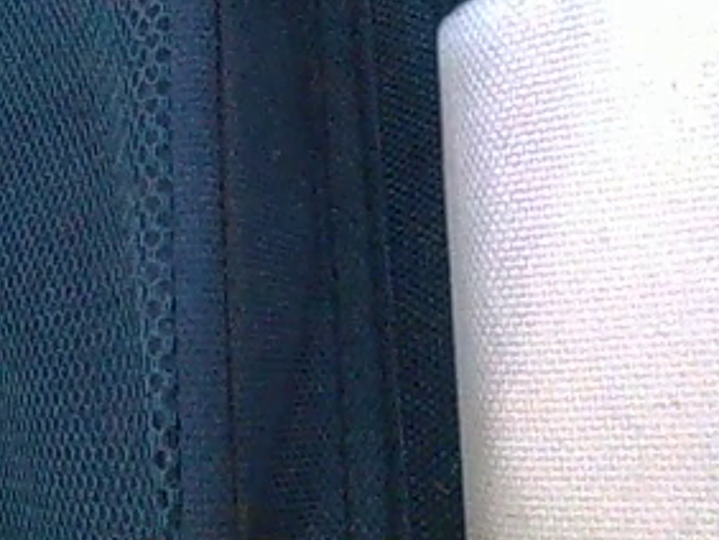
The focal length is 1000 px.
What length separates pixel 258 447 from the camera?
0.099m

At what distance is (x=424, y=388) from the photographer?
0.445ft

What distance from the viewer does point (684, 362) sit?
0.398 feet

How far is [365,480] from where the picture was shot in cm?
12.3

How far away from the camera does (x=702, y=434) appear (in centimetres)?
12.0

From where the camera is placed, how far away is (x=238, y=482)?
0.303 ft

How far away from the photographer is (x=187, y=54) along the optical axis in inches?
3.85

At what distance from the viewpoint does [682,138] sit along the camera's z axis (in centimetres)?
12.4

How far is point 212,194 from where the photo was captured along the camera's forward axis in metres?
0.096
